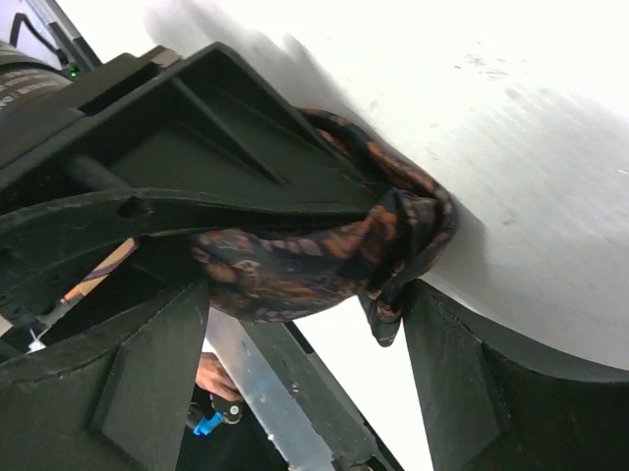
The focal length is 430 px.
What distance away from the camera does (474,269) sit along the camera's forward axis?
136 mm

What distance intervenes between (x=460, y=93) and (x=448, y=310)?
5.6 centimetres

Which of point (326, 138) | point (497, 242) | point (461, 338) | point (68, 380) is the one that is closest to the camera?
point (68, 380)

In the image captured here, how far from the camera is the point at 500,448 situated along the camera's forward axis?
7.3cm

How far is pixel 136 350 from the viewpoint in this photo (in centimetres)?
8.9

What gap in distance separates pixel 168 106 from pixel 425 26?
0.080m

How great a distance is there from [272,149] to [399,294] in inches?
2.55

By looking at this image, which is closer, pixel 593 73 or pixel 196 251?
pixel 593 73

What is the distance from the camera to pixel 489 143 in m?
0.109

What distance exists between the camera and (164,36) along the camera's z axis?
25.7 centimetres

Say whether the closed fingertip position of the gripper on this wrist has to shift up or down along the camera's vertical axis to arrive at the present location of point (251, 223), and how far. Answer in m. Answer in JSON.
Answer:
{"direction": "up", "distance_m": 0.022}

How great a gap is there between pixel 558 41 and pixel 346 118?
77mm

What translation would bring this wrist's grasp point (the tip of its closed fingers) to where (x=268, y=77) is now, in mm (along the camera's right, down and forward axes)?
(-16, -85, 31)

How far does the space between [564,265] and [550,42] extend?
0.179ft

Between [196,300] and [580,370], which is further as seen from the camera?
[196,300]

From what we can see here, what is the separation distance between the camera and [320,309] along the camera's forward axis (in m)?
0.146

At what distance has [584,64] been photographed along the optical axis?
0.272 feet

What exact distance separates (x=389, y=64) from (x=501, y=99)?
3.6cm

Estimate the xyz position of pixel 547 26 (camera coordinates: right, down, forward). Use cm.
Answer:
(4.7, -4.2, 8.5)

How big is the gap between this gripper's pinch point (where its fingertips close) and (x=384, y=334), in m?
0.035

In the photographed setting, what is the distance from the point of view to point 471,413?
0.086 metres

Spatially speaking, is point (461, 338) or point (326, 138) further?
point (326, 138)

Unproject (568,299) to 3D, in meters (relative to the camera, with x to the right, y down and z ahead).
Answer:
(0.067, 0.017, 0.113)

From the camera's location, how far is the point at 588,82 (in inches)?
3.31

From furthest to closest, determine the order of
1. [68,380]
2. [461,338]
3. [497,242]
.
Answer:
[497,242] > [461,338] > [68,380]

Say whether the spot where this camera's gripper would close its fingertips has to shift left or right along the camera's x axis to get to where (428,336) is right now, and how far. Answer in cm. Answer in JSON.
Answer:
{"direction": "right", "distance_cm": 3.5}

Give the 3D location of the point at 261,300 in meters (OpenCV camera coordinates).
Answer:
(-0.017, 0.021, 0.140)
